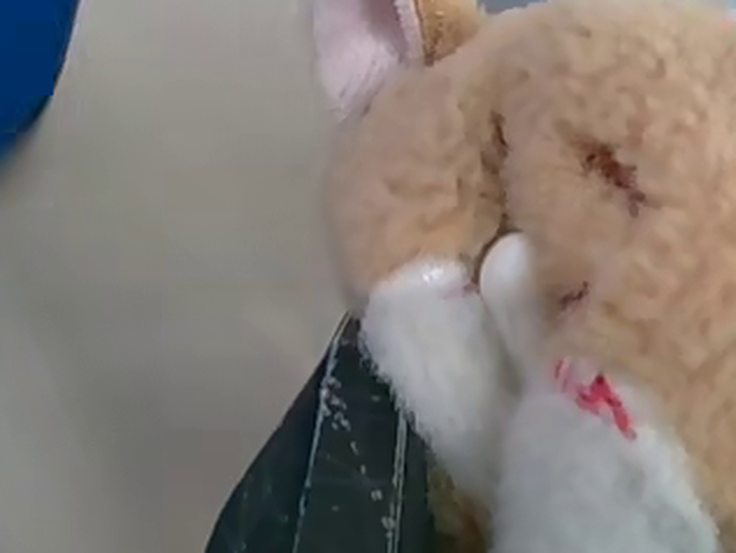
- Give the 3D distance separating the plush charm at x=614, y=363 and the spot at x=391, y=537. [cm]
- 1.9 centimetres
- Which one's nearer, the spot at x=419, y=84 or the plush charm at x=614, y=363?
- the plush charm at x=614, y=363
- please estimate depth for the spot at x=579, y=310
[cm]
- 6.5 centimetres
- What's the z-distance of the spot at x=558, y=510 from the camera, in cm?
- 6.1 centimetres
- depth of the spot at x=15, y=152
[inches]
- 10.5 inches
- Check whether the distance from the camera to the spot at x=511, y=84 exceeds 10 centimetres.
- no
